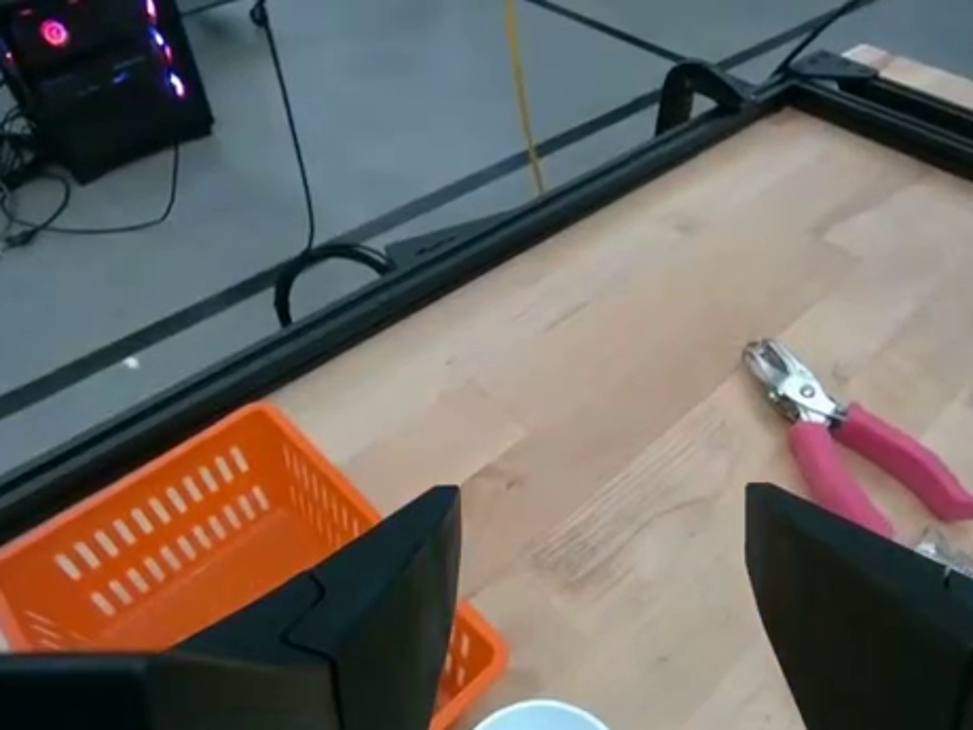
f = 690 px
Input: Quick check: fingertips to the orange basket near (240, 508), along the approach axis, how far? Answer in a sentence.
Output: Ignoring sideways offset, the orange basket near (240, 508) is ahead of the fingertips along the gripper's pointing direction by 16.2 cm.
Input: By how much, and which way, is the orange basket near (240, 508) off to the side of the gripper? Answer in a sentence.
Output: To line the gripper up with the orange basket near (240, 508), it needs to move 13.8 cm to the left.
